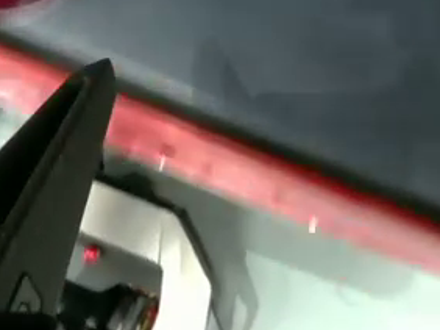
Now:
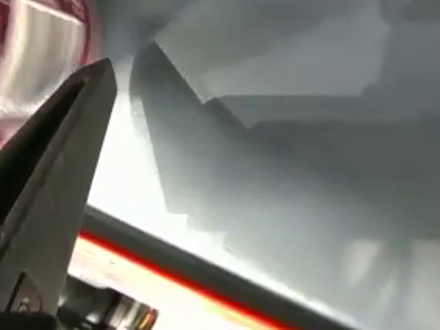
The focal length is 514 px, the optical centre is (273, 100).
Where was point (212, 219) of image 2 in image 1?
[127, 46]
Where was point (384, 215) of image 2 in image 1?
[263, 35]
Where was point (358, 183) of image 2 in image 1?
[240, 12]
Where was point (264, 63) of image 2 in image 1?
out of view
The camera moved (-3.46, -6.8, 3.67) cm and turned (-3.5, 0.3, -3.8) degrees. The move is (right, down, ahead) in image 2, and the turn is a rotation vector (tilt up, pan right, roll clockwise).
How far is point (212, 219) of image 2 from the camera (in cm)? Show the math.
Match in image 1: (127, 46)
Lens distortion: small
Corrected for the turn = (127, 46) rotated by (3.5, -0.3, 3.8) degrees = (128, 4)
Parallax in y = 4 − 219 = -215 px
Pixels from centre = 4 − 100 = -96 px
Depth = (focal length × move down − pixels from centre × move ahead) ÷ parallax = (514 × (-6.8) − (-96) × 3.67) ÷ (-215) = (-3495.2 − (-352.32)) ÷ (-215) = -3142.88 ÷ (-215) = 14.6 cm
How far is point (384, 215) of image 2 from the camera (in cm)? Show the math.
Match in image 1: (263, 35)
Lens distortion: small
Corrected for the turn = (263, 35) rotated by (3.5, -0.3, 3.8) degrees = (266, 2)
Parallax in y = 2 − 215 = -213 px
Pixels from centre = 2 − 100 = -98 px
Depth = (focal length × move down − pixels from centre × move ahead) ÷ parallax = (514 × (-6.8) − (-98) × 3.67) ÷ (-213) = (-3495.2 − (-359.66)) ÷ (-213) = -3135.54 ÷ (-213) = 14.7 cm
